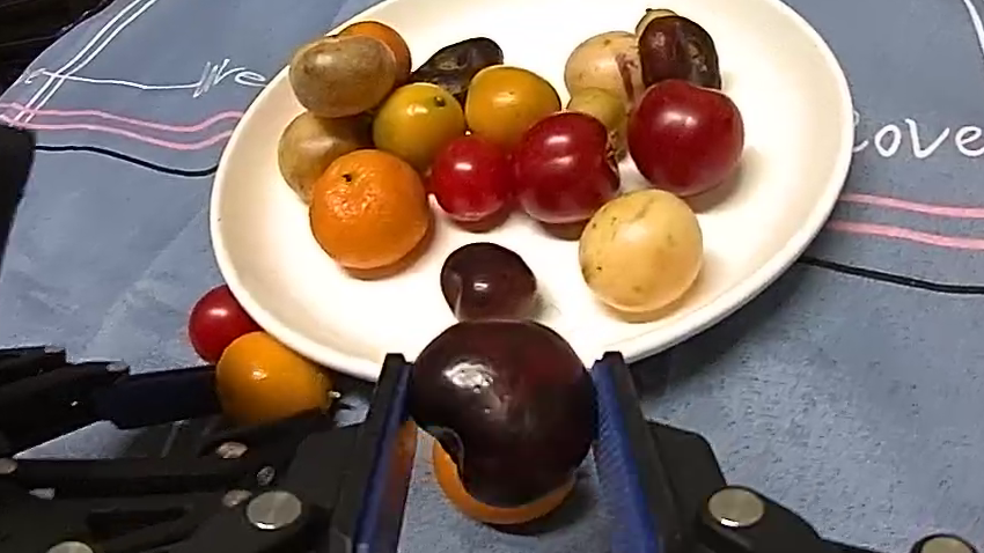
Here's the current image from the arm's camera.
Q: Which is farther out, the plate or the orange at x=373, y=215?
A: plate
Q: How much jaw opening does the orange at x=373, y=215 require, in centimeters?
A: 4.3
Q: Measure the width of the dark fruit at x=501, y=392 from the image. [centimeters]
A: 2.5
